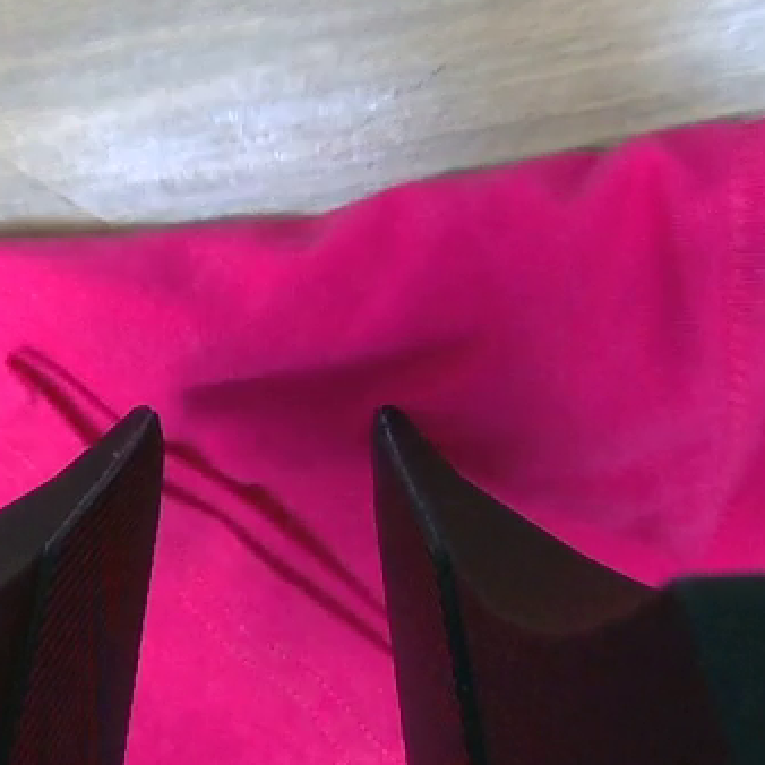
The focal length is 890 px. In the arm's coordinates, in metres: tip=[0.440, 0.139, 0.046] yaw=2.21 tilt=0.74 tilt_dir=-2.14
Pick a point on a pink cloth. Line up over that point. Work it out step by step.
Pink cloth: pixel (621, 333)
Going straight down, the gripper lands at: (288, 404)
Offset right in the image: about 0.056 m
Offset up in the image: about 0.015 m
Image right, in the arm's axes = (cos(yaw), sin(yaw)) = (cos(2.21), sin(2.21)) = (-0.597, 0.803)
Image up, in the arm's axes = (-sin(yaw), cos(yaw)) = (-0.803, -0.597)
Move = offset right * image right + offset up * image up = 0.056 * (-0.597, 0.803) + 0.015 * (-0.803, -0.597) = (-0.045, 0.036) m
Target = tip + move = (0.440, 0.139) + (-0.045, 0.036) = (0.395, 0.175) m
Distance to move = sqrt((-0.045)^2 + 0.036^2) = 0.058 m
Already lined up (within 0.02 m)? 0.058 >= 0.02, so no
